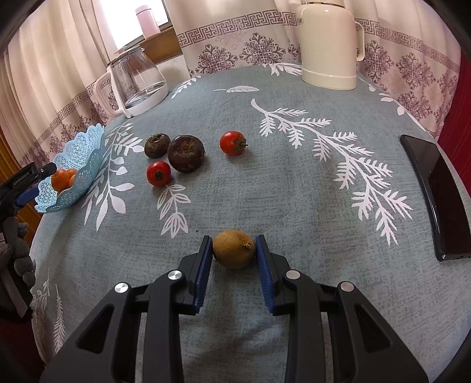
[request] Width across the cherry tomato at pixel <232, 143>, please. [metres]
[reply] I'd say 0.027 meters.
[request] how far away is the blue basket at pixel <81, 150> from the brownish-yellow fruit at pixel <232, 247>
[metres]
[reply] I'd say 0.426 meters.
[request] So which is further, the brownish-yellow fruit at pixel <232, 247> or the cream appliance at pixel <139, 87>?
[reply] The cream appliance is more distant.
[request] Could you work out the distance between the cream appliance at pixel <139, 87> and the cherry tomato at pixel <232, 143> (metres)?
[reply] Roughly 0.445 meters in a straight line.
